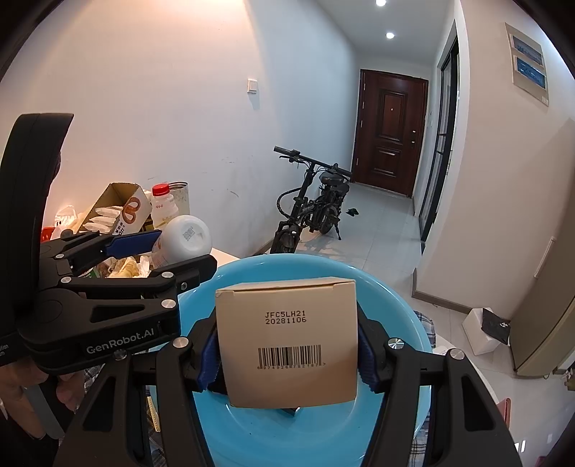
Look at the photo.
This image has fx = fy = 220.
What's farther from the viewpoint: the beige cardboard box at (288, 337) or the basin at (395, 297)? The basin
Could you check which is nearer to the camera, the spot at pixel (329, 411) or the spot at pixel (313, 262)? The spot at pixel (329, 411)
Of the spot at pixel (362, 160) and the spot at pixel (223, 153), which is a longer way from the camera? The spot at pixel (362, 160)
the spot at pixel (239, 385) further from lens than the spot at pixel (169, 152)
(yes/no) No
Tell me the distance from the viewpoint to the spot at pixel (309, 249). 1.900 metres
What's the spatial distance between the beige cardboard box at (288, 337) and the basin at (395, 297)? 0.230 metres
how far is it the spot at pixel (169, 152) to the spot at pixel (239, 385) 0.987 metres
